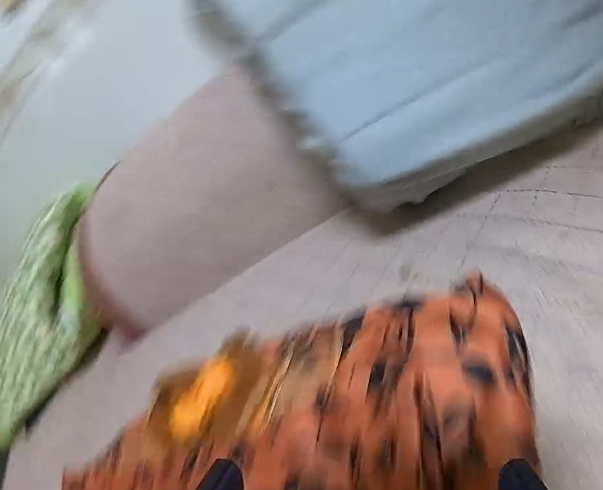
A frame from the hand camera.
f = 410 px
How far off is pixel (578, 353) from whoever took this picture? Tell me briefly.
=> From the lens, pixel (578, 353) is about 192 millimetres away.
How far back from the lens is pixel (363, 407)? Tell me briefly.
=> From the viewpoint of this photo, pixel (363, 407) is 221 millimetres away.
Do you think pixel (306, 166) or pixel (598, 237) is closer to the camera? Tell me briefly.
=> Comparing pixel (306, 166) with pixel (598, 237), the nearer to the camera is pixel (598, 237).
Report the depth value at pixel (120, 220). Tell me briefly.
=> From the lens, pixel (120, 220) is about 558 millimetres away.
